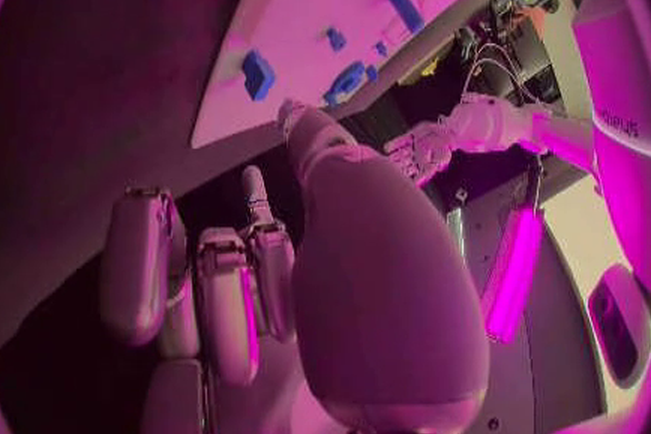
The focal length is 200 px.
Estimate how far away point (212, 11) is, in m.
0.088
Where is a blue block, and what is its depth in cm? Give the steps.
Position in the image: (260, 77)
Edge pixels: (247, 54), (266, 93)
Apparent size = √((266 - 247)² + (93 - 54)²) = 43 px
Physical size ≈ 2.9 cm
Distance = focal length · physical size / apparent size = 200 · 2.9 / 43 = 13.5 cm
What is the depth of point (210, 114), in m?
0.160
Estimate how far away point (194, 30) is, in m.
0.090
